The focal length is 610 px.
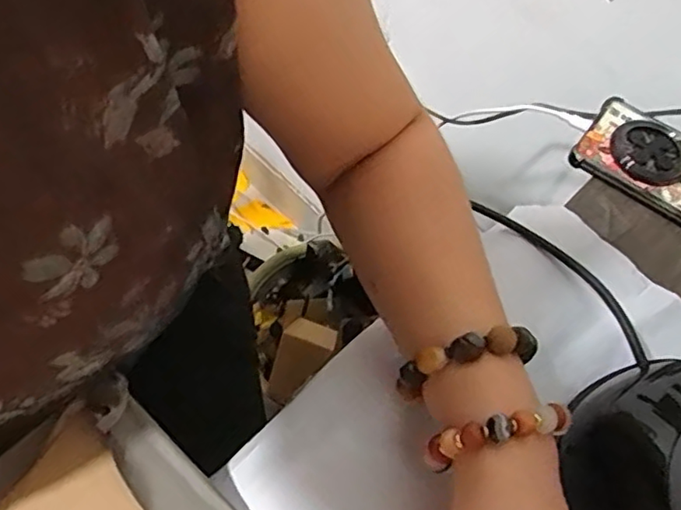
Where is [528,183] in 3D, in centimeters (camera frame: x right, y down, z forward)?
(20.9, -8.0, 66.6)

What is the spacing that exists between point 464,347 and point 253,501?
0.15 metres

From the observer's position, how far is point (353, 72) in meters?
0.33

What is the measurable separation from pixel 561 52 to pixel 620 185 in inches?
6.39

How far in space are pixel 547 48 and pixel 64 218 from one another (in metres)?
0.47

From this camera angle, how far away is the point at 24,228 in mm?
212

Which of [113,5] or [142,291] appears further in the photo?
[142,291]

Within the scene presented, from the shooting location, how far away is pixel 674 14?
441mm

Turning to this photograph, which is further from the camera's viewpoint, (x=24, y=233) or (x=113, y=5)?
(x=24, y=233)

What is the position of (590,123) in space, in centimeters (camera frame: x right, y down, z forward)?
(19.4, -10.2, 46.1)

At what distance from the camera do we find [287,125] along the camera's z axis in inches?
14.11

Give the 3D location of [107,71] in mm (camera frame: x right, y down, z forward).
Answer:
(-73, -58, 199)

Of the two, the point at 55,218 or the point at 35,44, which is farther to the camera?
the point at 55,218

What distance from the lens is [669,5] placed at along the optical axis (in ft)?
1.44

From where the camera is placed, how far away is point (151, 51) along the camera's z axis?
0.656ft

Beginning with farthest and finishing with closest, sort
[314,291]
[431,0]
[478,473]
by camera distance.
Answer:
1. [314,291]
2. [431,0]
3. [478,473]

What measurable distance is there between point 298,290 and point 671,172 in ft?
1.92

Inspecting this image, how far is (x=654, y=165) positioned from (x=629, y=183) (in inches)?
0.86

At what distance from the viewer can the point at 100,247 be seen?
0.23 m

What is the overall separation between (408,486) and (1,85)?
0.26 metres

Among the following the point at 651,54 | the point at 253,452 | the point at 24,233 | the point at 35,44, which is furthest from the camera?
the point at 651,54

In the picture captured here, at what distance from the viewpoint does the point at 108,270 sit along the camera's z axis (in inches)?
9.57

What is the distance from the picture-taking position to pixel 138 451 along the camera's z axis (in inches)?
12.75
